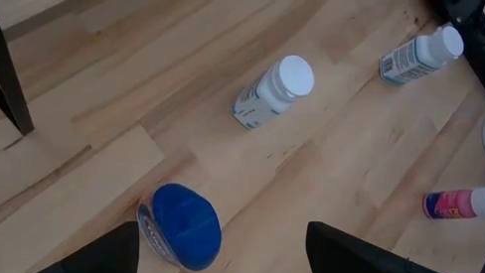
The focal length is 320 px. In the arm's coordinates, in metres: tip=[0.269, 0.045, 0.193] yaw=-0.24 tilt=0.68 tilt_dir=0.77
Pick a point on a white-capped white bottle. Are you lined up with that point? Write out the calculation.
White-capped white bottle: at (285, 83)
Going straight down, the gripper lands at: (123, 246)
Offset right in the picture ≈ 0.121 m
Offset up in the picture ≈ 0.140 m
Picture right, in the arm's axes = (cos(yaw), sin(yaw)) = (cos(-0.24), sin(-0.24)) = (0.971, -0.238)
Picture up, in the arm's axes = (-sin(yaw), cos(yaw)) = (0.238, 0.971)
Move = offset right × picture right + offset up × picture up = 0.121 × (0.971, -0.238) + 0.140 × (0.238, 0.971) = (0.151, 0.107) m
Goal = tip + move = (0.269, 0.045) + (0.151, 0.107) = (0.420, 0.152) m
Distance to move = √(0.151² + 0.107²) = 0.185 m
Lined up (within 0.02 m)? 0.185 ≥ 0.02, so no
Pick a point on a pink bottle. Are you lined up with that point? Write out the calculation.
Pink bottle: at (479, 203)
Going straight down, the gripper lands at: (123, 246)
Offset right in the picture ≈ 0.415 m
Offset up in the picture ≈ 0.050 m
Picture right, in the arm's axes = (cos(yaw), sin(yaw)) = (cos(-0.24), sin(-0.24)) = (0.971, -0.238)
Picture up, in the arm's axes = (-sin(yaw), cos(yaw)) = (0.238, 0.971)
Move = offset right × picture right + offset up × picture up = 0.415 × (0.971, -0.238) + 0.050 × (0.238, 0.971) = (0.415, -0.050) m
Goal = tip + move = (0.269, 0.045) + (0.415, -0.050) = (0.684, -0.005) m
Distance to move = √(0.415² + (-0.050)²) = 0.418 m
Lined up (within 0.02 m)? 0.418 ≥ 0.02, so no
